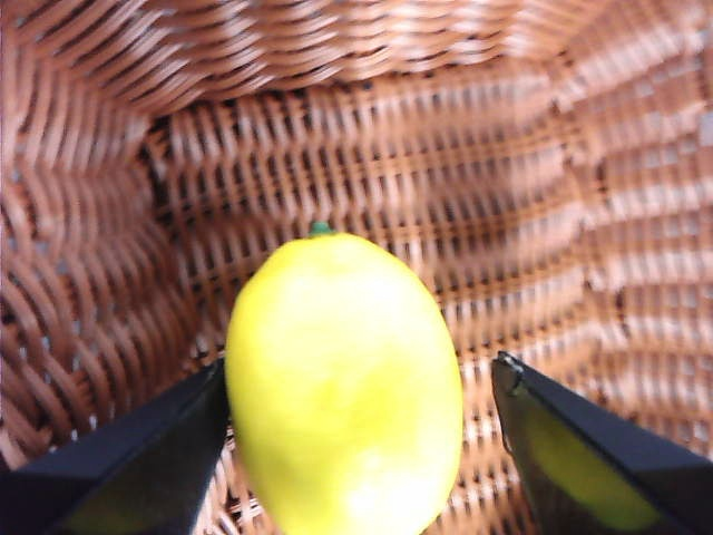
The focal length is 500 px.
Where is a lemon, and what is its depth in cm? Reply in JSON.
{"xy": [345, 385], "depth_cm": 10.6}
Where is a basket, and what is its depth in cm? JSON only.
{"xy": [369, 134], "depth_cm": 16.3}
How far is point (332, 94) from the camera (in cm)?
15.9
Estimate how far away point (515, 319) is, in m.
0.178
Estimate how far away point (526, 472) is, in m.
0.114
